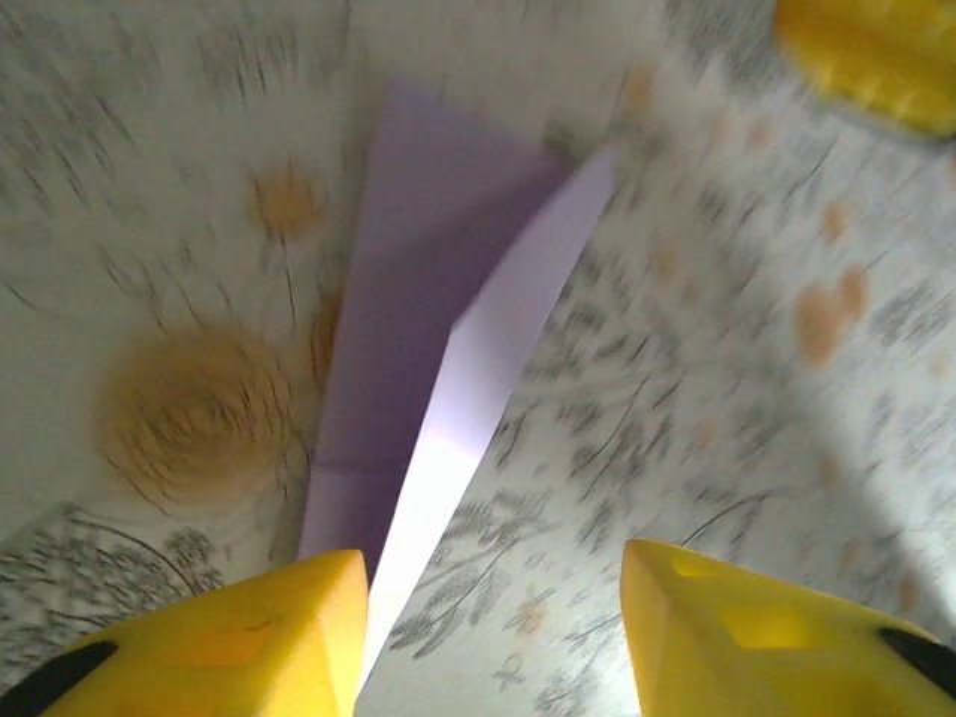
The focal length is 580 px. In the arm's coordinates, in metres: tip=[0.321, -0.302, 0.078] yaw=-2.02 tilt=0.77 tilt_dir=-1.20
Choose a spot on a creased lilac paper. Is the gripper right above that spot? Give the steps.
Creased lilac paper: at (475, 224)
Where the gripper would land: (353, 514)
Error right in the image ~ 0.035 m
Error up in the image ~ 0.079 m
Image right, in the arm's axes = (cos(yaw), sin(yaw)) = (cos(-2.02), sin(-2.02)) = (-0.434, -0.901)
Image up, in the arm's axes = (-sin(yaw), cos(yaw)) = (0.901, -0.434)
Move = error right * image right + error up * image up = 0.035 * (-0.434, -0.901) + 0.079 * (0.901, -0.434) = (0.056, -0.066) m
Goal = tip + move = (0.321, -0.302) + (0.056, -0.066) = (0.377, -0.368) m
Length of the move = sqrt(0.056**2 + (-0.066)**2) = 0.087 m
Lined up (within 0.02 m)? 0.087 >= 0.02, so no
